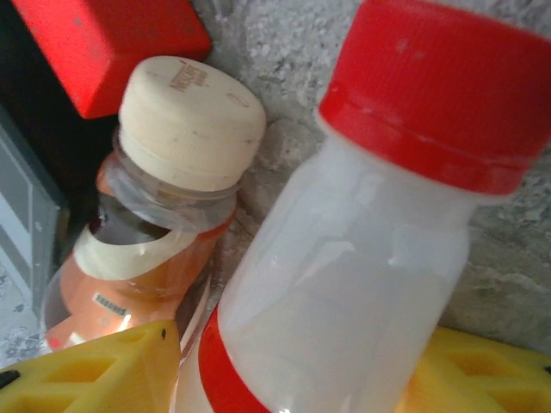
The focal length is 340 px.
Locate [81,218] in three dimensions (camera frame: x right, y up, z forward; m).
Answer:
(-0.056, -0.003, 0.095)

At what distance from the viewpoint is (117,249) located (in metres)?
0.087

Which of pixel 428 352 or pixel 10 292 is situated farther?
pixel 10 292

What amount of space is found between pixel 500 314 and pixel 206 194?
69 mm

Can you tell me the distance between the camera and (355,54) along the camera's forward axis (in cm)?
5.6

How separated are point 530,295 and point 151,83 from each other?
87 mm

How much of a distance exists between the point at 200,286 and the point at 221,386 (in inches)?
1.58

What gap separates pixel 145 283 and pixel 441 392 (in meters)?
0.073

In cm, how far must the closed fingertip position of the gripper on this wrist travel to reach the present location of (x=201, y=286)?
3.2

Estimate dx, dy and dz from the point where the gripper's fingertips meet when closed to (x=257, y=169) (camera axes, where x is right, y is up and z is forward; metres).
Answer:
(-0.007, 0.046, 0.005)

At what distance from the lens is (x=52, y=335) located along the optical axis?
0.106m

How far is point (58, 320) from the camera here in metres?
0.103

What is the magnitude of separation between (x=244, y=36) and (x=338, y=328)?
0.231ft

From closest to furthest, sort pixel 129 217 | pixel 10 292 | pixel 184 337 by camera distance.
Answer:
pixel 129 217 → pixel 184 337 → pixel 10 292

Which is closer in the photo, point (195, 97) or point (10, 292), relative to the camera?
point (195, 97)

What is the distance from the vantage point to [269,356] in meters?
0.066

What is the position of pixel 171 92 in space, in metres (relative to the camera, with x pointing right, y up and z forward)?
(-0.021, 0.023, 0.067)

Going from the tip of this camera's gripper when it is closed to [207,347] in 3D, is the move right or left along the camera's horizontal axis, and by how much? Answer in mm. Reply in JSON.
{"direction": "left", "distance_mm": 17}

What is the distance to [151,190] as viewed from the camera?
0.075m

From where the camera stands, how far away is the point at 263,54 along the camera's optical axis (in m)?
0.081

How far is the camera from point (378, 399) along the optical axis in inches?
2.57

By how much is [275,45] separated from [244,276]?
0.053 meters

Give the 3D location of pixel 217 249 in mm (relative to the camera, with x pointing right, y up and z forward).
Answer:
(-23, -16, 128)

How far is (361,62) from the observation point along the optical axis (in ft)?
0.179

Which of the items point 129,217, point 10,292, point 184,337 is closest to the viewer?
point 129,217

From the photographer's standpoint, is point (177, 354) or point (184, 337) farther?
point (184, 337)

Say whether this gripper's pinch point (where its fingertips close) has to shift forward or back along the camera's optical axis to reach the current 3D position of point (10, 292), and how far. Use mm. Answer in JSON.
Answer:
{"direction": "forward", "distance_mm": 426}
